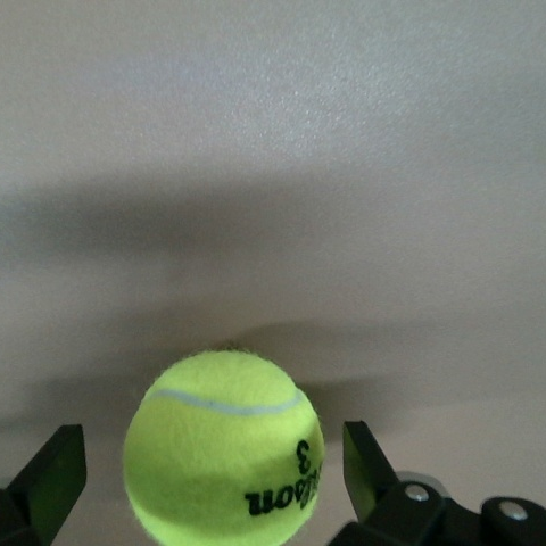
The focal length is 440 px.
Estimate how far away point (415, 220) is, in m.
0.162
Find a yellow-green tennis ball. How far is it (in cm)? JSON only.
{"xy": [224, 454], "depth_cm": 12.7}
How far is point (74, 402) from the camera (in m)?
0.181
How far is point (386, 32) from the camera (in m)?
0.147
